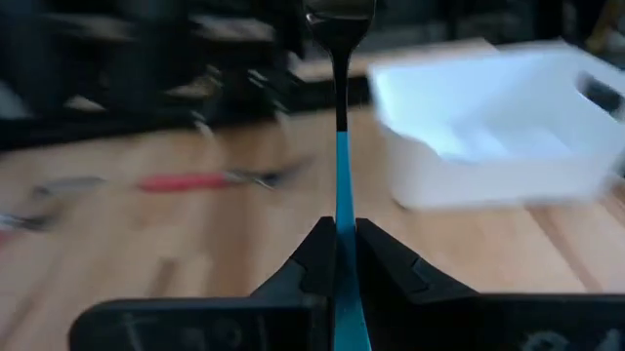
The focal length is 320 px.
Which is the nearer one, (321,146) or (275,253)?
(275,253)

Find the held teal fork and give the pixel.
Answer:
[340, 167]

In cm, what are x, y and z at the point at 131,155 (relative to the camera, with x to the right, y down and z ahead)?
(-23.9, -2.6, 40.3)

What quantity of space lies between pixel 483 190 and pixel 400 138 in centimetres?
8.5

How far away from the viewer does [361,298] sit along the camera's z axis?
9.0cm

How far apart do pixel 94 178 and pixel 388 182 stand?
1.115 ft

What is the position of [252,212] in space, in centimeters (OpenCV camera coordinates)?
(-6.2, 3.4, 29.8)

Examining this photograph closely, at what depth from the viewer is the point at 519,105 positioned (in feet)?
1.095

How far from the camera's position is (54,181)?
1.236 ft

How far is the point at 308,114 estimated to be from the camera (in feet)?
1.408

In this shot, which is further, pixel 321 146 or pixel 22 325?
pixel 321 146

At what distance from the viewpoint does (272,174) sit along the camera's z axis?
0.338 metres

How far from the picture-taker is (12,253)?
11.53 inches

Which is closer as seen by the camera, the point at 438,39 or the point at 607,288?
the point at 607,288

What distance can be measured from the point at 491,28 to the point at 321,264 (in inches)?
138.66

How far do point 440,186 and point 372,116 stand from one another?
177 mm

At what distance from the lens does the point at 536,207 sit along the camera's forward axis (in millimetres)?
261

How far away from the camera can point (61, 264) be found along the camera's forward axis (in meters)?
0.276
